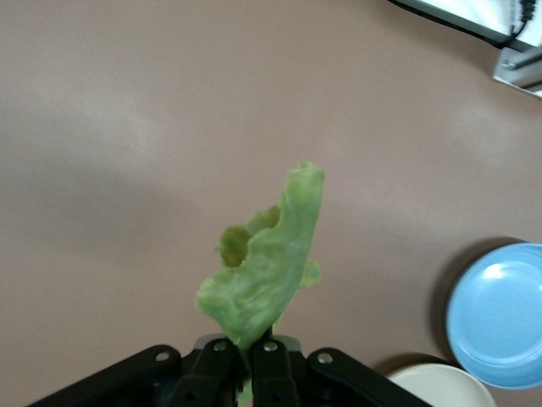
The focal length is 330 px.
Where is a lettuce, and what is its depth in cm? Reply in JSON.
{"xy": [263, 265], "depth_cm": 11.8}
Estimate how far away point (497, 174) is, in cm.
42.7
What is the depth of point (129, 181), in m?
0.40
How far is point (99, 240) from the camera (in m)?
0.40
